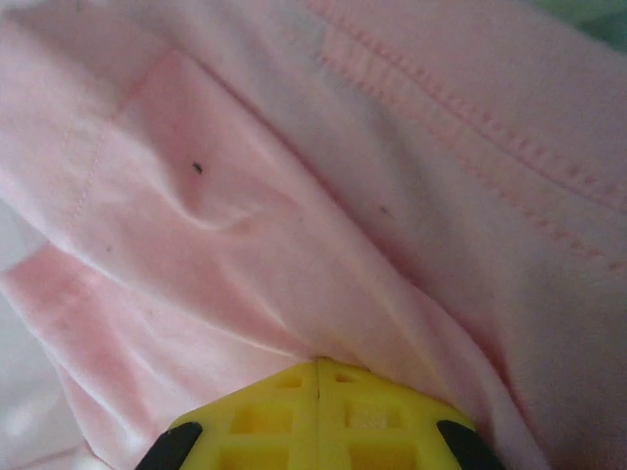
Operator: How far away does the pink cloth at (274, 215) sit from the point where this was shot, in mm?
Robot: Close to 92 millimetres.
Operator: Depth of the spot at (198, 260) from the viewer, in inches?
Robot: Estimated at 4 inches.
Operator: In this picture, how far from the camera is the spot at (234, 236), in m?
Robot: Maybe 0.10 metres.
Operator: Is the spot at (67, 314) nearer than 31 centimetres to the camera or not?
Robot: yes
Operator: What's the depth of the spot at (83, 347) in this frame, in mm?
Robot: Roughly 144 millimetres from the viewpoint.
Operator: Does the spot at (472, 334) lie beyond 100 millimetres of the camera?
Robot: no
